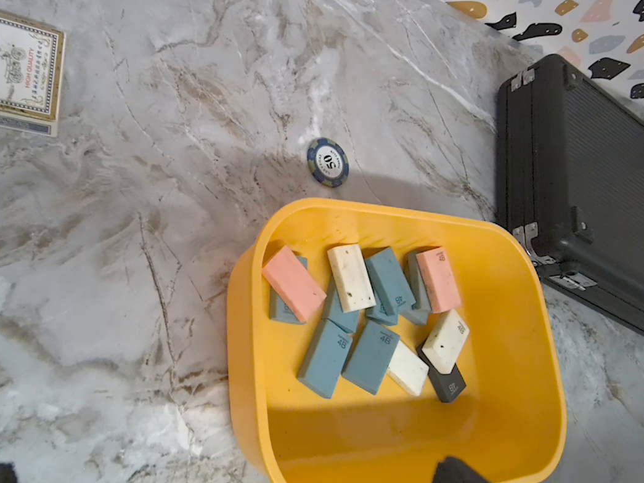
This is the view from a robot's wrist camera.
pixel (304, 64) camera depth	36.5 cm
depth of pixel (263, 71)	33.7 cm
farther from lens, pixel (36, 37) or pixel (602, 377)	pixel (602, 377)
pixel (533, 472) distance from lens	30.6 cm
straight-line distance pixel (263, 71) to pixel (212, 294)	17.8 cm
